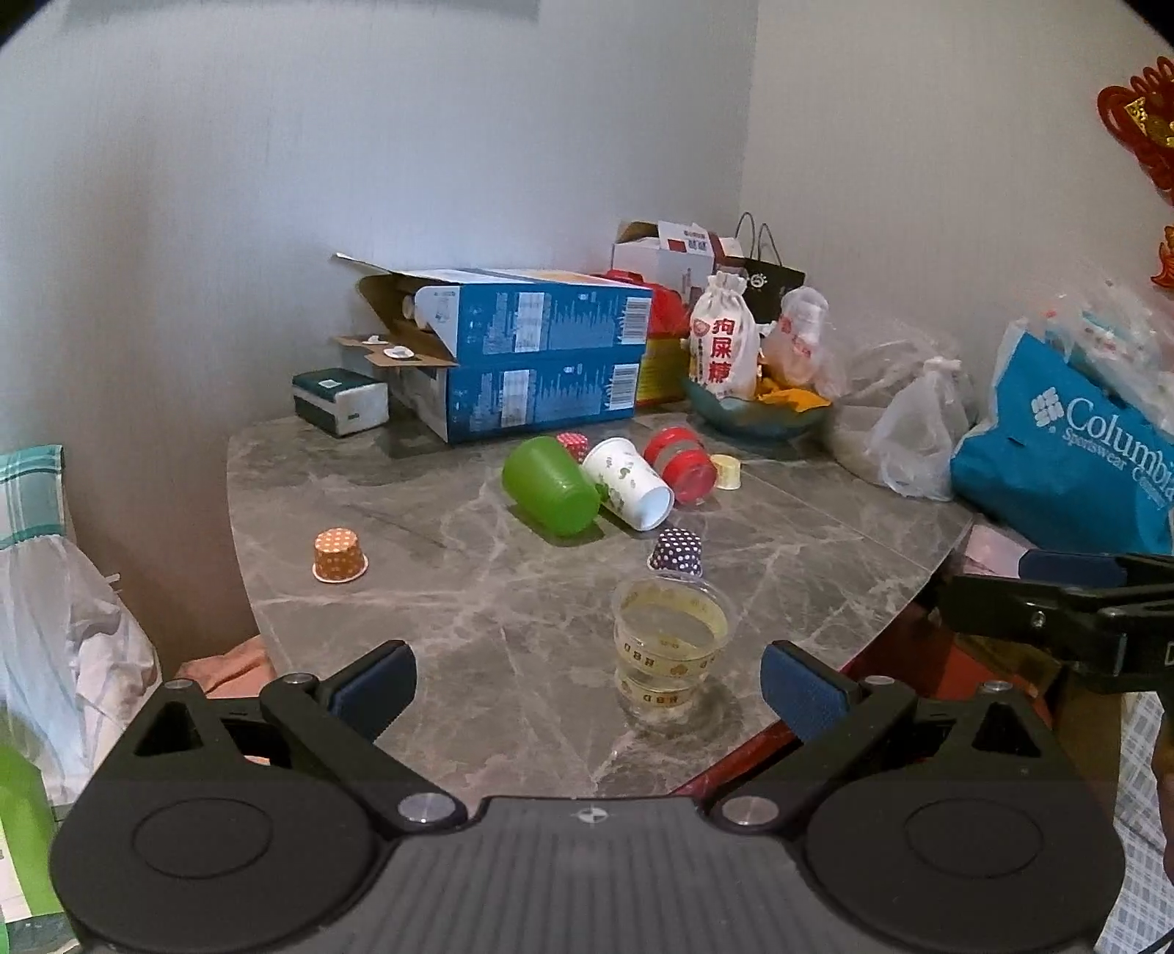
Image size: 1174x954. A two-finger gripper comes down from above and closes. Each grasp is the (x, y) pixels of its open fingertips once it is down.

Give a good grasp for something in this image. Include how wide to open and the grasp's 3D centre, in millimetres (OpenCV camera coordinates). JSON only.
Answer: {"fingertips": [[302, 569], [376, 556]], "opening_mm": 65, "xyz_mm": [-207, 35, 424]}

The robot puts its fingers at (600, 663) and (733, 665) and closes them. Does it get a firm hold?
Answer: Yes

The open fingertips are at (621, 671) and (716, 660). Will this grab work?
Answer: No

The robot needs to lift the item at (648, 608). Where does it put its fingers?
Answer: [[596, 634], [736, 667]]

